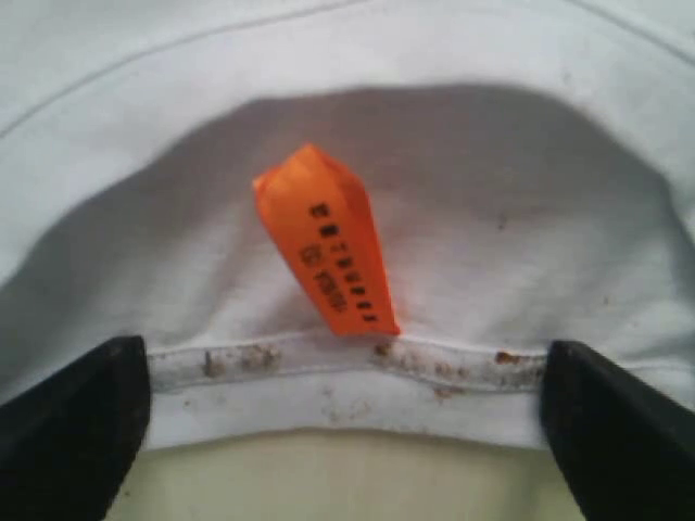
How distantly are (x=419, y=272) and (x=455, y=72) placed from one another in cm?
4.1

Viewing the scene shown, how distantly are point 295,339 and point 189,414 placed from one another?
0.093ft

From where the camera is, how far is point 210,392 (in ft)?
0.390

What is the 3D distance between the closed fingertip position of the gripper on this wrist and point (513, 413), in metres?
0.037

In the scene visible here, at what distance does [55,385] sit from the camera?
9.2 cm

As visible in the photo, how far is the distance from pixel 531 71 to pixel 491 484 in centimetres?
9.5

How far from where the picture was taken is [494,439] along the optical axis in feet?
0.394

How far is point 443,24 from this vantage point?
9.4cm

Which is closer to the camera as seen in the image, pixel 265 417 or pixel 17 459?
pixel 17 459

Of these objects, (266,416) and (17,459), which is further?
(266,416)

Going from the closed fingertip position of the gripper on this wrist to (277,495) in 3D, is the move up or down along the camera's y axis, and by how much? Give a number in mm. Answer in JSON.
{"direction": "down", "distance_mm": 28}

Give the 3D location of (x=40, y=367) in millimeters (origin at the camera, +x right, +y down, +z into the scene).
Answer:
(-63, 27, 113)

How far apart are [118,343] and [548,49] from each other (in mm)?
99

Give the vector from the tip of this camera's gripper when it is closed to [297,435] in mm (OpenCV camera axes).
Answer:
(-13, 14, 4)

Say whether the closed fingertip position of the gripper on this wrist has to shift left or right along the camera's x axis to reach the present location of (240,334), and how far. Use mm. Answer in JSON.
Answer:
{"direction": "left", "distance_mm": 25}

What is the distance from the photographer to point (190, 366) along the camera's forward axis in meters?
0.117

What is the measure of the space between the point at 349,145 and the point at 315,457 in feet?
0.234

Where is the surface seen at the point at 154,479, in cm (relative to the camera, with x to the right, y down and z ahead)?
(-4.4, 5.6, 12.5)

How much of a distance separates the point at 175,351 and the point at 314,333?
0.030 meters

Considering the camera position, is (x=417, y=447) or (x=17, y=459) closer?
(x=17, y=459)

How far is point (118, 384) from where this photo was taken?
10.5 cm

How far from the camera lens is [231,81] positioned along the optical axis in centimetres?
9.5

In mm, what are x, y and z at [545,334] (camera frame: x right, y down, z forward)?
(43, 21, 116)

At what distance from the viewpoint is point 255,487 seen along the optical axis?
0.123m

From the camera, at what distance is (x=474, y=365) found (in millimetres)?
116
